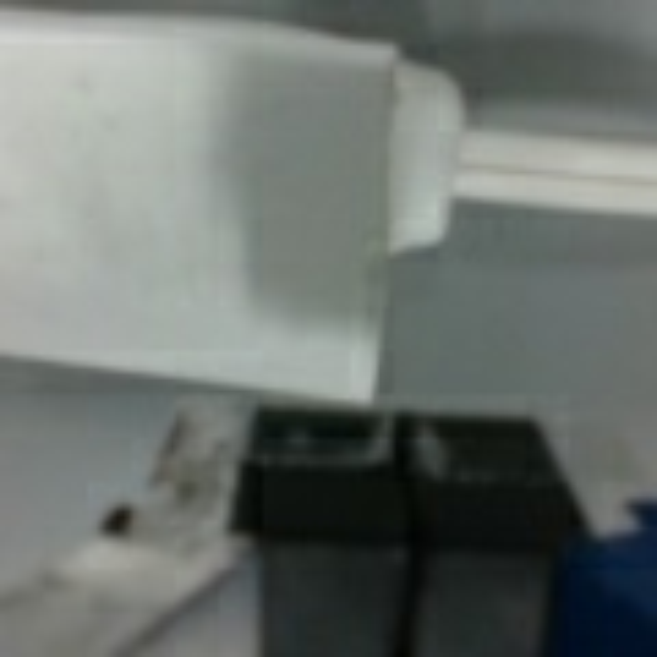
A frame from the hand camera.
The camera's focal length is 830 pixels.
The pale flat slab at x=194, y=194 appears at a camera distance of 6.9cm.
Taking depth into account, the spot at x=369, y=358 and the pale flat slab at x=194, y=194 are 2.2cm apart.
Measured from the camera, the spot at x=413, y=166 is 7.6cm away.
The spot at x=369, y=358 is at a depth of 7.8cm.
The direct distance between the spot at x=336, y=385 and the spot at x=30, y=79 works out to 3.6cm.
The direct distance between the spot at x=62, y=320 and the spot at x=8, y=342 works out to 0.5cm.
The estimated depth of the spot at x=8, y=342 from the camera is 7.3cm.
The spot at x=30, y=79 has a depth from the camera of 6.2cm.
